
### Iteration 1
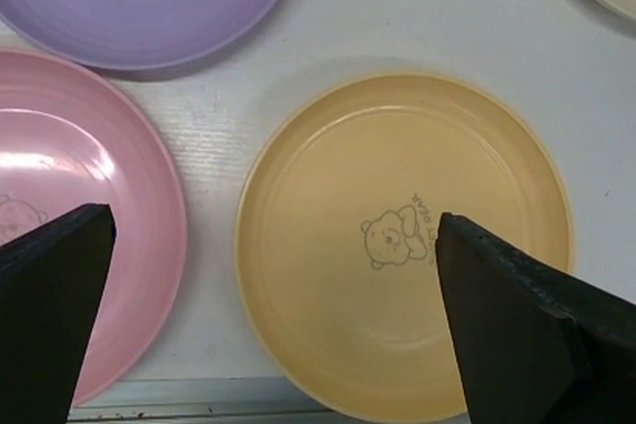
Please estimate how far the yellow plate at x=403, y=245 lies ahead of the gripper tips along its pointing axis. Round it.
Approx. 4 in

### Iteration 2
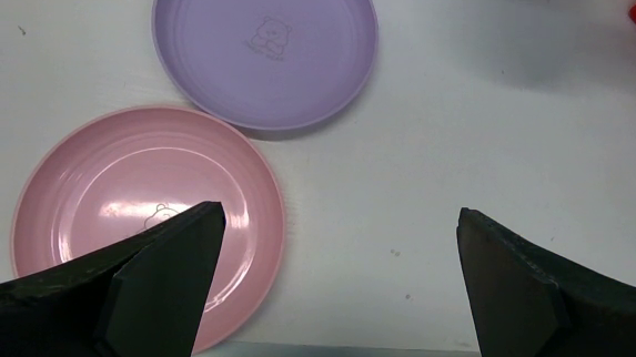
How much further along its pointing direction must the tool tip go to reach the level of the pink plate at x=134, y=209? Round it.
Approx. 4 in
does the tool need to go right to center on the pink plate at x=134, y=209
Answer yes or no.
No
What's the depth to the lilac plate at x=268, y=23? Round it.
Approx. 16 in

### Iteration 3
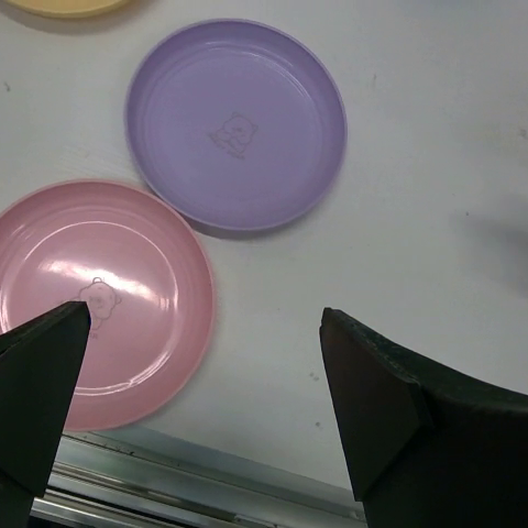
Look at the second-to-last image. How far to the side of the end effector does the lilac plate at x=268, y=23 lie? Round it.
3 in left
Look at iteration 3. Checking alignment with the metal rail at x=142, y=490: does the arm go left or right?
Left
